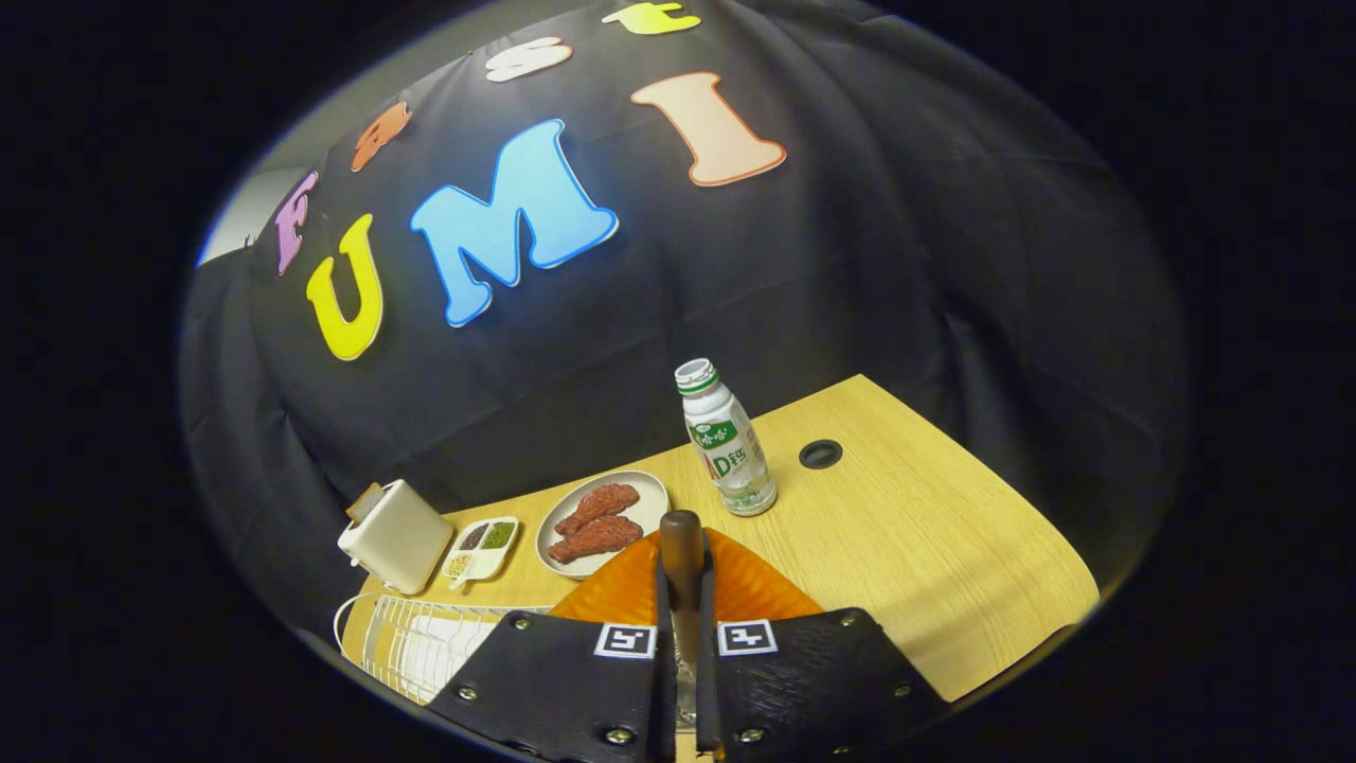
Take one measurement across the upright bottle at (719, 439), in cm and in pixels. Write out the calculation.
Actual span ≈ 5.7 cm
Edge pixels: (697, 450), (750, 425)
Span in the image = √((750 - 697)² + (450 - 425)²) = 59 px
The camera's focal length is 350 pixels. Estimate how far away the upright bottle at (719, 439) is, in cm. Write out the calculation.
Depth = focal length · actual span / span in the image = 350 · 5.7 / 59 = 33.8 cm
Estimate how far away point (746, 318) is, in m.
0.52
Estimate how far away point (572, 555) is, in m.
0.37
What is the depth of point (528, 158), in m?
0.39
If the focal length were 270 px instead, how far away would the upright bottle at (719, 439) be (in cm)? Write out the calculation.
Depth = focal length · actual span / span in the image = 270 · 5.7 / 59 = 26.1 cm
